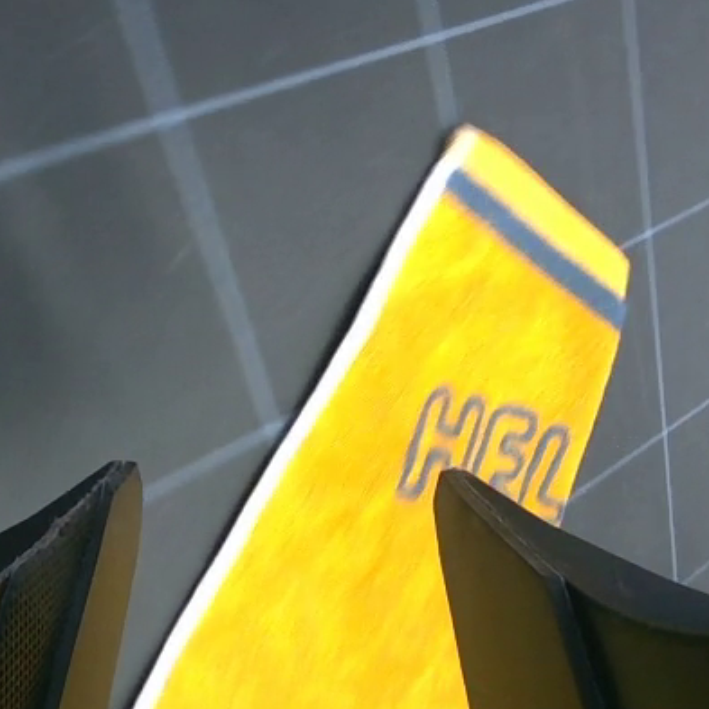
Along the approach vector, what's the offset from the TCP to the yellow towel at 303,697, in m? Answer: 0.006m
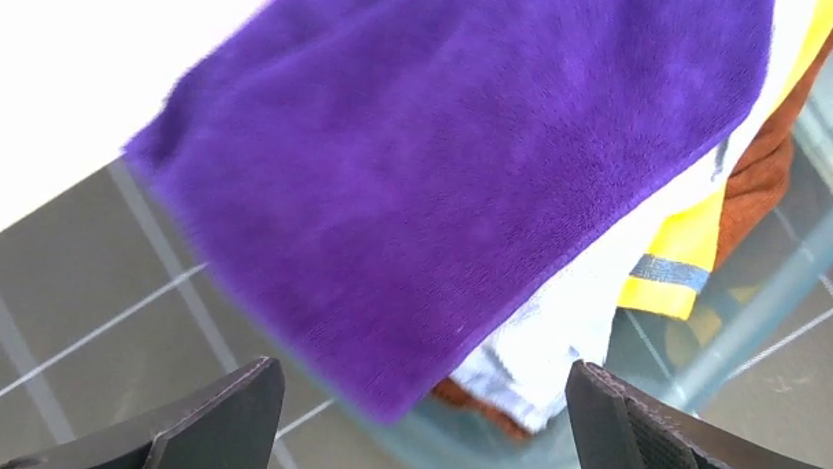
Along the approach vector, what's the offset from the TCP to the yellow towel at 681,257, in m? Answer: 0.095m
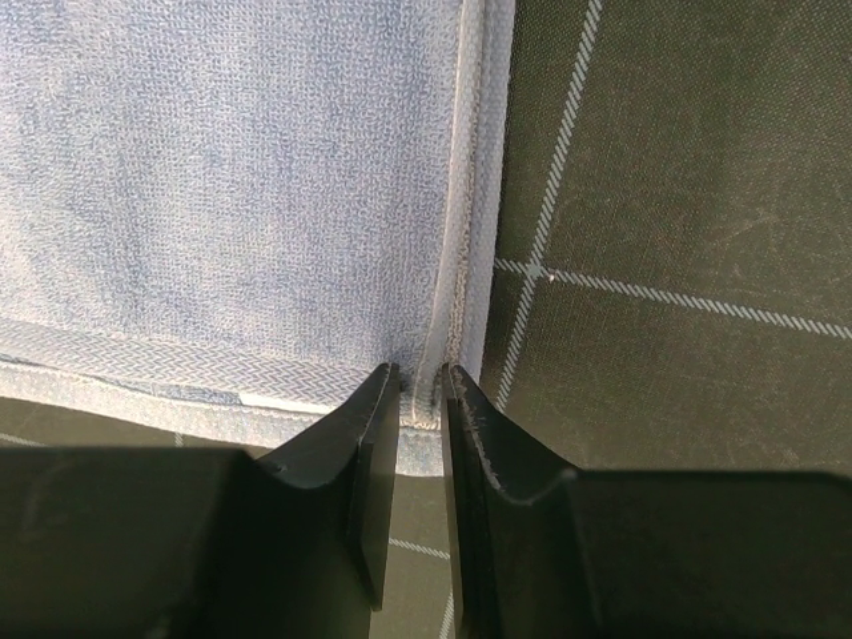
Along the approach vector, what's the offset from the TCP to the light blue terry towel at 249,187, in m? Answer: 0.036m
